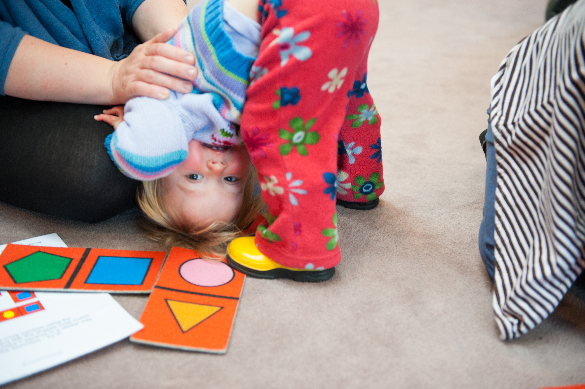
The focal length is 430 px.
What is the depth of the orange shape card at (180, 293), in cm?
70.7
